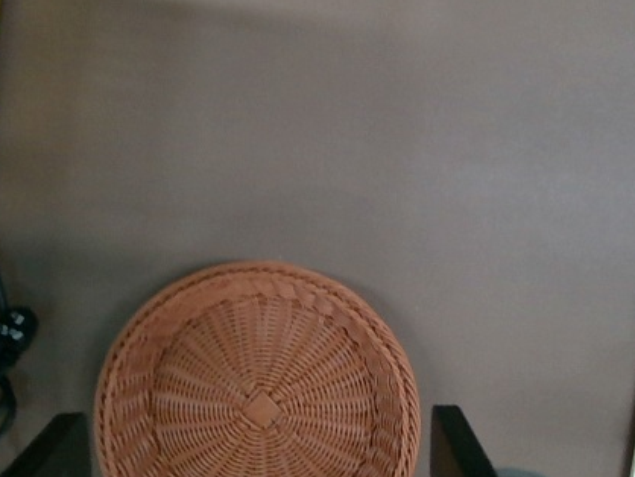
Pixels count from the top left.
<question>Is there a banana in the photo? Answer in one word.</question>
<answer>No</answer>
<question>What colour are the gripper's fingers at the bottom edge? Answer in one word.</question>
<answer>Black</answer>
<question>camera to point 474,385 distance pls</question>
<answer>roughly 57.7 centimeters</answer>
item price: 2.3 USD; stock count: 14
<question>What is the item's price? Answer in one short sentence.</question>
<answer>The item's price is 2.3 USD.</answer>
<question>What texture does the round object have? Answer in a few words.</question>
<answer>A woven wicker texture</answer>
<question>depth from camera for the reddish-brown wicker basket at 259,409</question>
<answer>roughly 57.7 centimeters</answer>
